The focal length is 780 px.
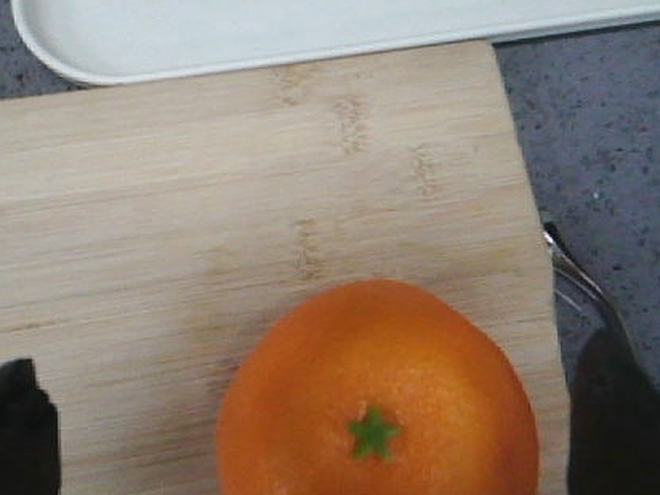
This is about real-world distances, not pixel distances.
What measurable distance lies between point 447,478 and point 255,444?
41 millimetres

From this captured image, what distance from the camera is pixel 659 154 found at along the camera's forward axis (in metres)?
0.26

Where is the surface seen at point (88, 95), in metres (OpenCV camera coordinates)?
(-0.073, -0.046, 0.241)

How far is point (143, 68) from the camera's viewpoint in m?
0.26

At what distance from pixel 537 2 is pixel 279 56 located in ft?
0.30

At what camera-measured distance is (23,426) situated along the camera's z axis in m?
0.09

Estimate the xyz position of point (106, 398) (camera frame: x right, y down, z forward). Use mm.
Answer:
(-61, 41, 215)

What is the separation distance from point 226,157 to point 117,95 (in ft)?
0.13

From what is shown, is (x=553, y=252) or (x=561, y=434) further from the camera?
(x=553, y=252)

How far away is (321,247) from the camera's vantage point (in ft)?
0.75

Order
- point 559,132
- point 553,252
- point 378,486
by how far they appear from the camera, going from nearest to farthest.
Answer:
1. point 378,486
2. point 553,252
3. point 559,132

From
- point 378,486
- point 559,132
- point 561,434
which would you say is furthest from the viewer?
point 559,132

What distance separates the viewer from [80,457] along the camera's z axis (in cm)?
21.0

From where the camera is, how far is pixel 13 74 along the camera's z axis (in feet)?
0.85

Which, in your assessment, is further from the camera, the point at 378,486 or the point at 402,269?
the point at 402,269

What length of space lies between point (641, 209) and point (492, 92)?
6.2cm

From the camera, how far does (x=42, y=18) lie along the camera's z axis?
10.13 inches

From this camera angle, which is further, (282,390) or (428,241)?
(428,241)

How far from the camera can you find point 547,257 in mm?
231

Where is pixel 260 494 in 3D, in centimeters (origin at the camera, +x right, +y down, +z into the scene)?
(-1.5, 5.2, 16.5)

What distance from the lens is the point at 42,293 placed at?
223 mm

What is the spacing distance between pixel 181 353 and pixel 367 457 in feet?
0.26

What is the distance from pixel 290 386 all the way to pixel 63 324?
86 millimetres
